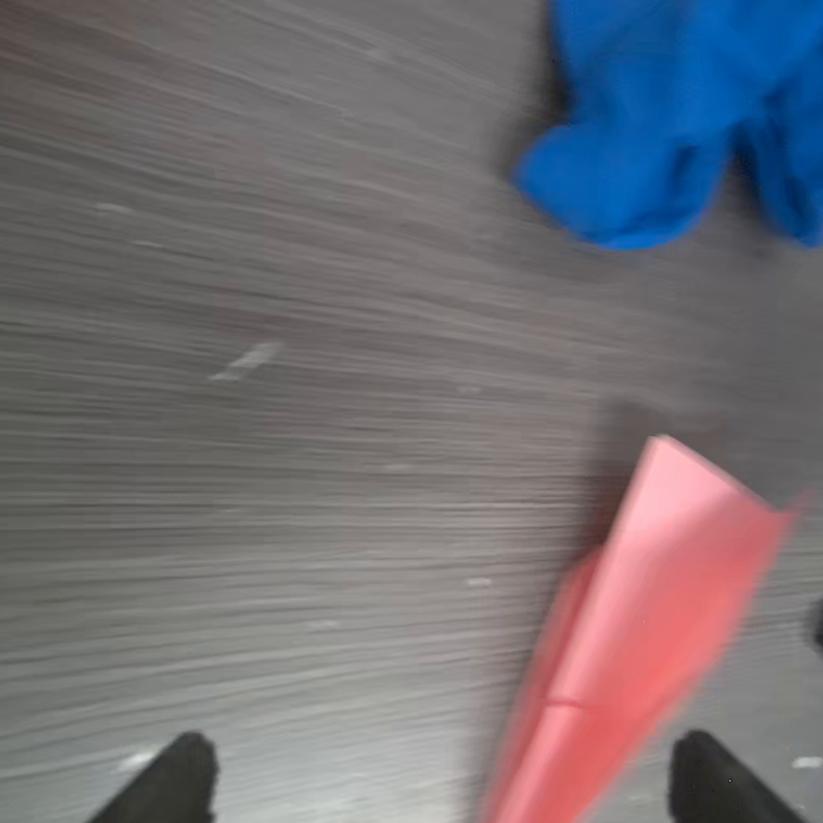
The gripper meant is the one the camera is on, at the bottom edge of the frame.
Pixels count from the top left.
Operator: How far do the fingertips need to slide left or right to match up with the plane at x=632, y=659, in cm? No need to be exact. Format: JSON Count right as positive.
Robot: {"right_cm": 9}
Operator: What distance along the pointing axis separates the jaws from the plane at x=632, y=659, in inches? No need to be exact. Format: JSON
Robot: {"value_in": 4}
